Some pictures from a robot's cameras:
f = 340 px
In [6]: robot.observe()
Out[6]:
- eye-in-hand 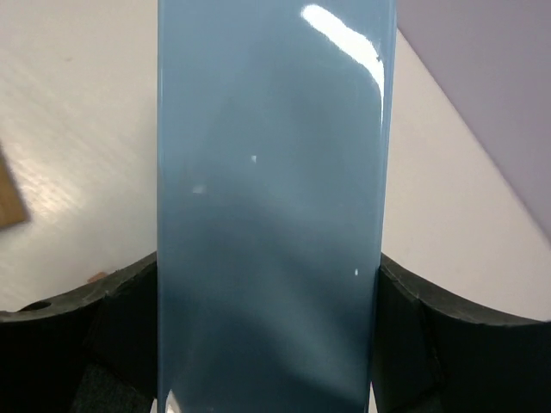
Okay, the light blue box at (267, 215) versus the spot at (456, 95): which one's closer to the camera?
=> the light blue box at (267, 215)
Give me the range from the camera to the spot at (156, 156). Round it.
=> 8 in
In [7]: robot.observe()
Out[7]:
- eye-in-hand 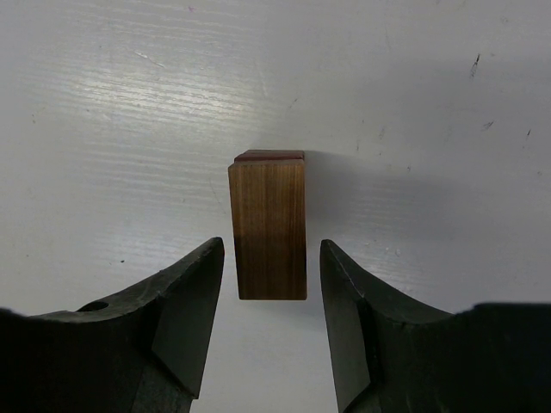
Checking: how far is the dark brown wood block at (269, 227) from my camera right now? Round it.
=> 5 in
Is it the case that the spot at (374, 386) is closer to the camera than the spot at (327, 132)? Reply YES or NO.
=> YES
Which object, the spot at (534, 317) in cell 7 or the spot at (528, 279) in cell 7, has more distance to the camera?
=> the spot at (528, 279) in cell 7
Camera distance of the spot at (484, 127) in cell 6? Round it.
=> 15 in
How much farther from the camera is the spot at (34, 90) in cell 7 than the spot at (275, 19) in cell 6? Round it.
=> 3 in
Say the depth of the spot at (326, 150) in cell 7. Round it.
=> 7 in
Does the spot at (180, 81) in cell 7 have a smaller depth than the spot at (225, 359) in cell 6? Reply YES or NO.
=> NO
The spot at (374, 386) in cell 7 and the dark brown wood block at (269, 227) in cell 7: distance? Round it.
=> 3 in
